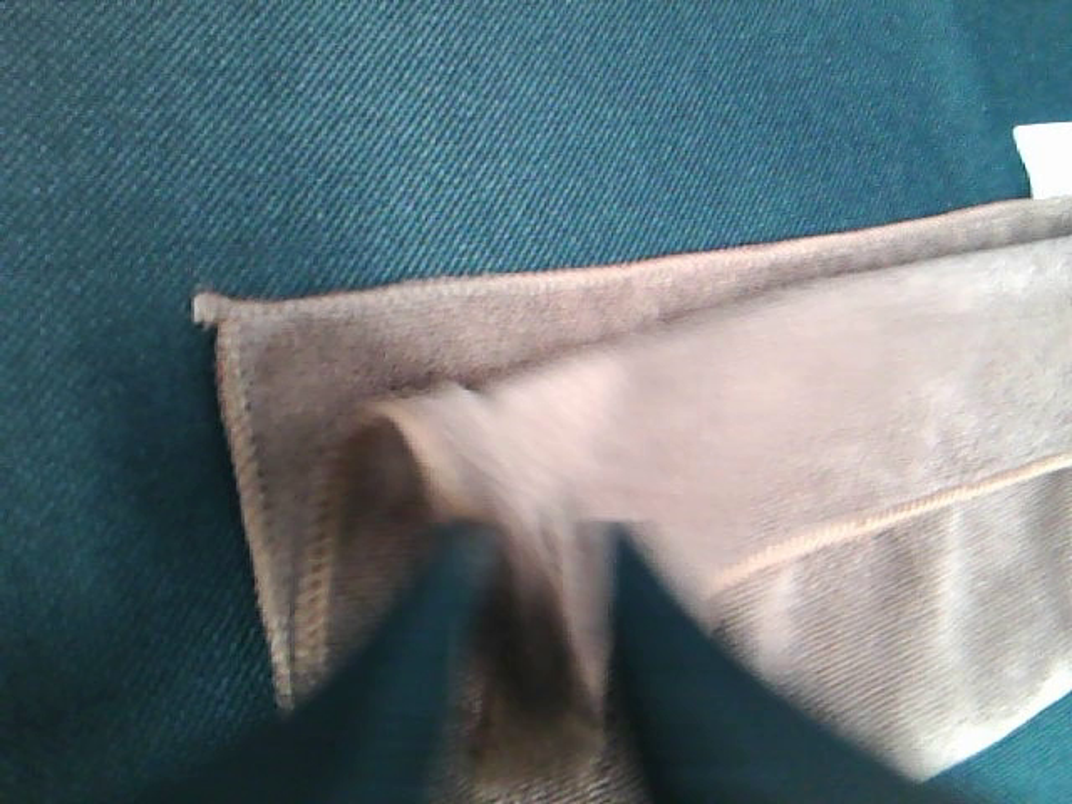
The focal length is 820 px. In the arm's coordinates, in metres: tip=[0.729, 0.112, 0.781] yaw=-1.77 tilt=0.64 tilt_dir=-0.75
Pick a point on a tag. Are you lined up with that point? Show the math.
Tag: at (1044, 143)
Spot straight below the gripper: (434, 559)
Error right in the picture ≈ 0.202 m
Error up in the picture ≈ 0.132 m
Picture right, in the arm's axes = (cos(yaw), sin(yaw)) = (cos(-1.77), sin(-1.77)) = (-0.198, -0.980)
Picture up, in the arm's axes = (-sin(yaw), cos(yaw)) = (0.980, -0.198)
Move = error right · picture right + error up · picture up = 0.202 · (-0.198, -0.980) + 0.132 · (0.980, -0.198) = (0.089, -0.224) m
Target = tip + move = (0.729, 0.112) + (0.089, -0.224) = (0.818, -0.112) m
Distance to move = √(0.089² + (-0.224)²) = 0.241 m
Lined up (within 0.02 m)? 0.241 ≥ 0.02, so no
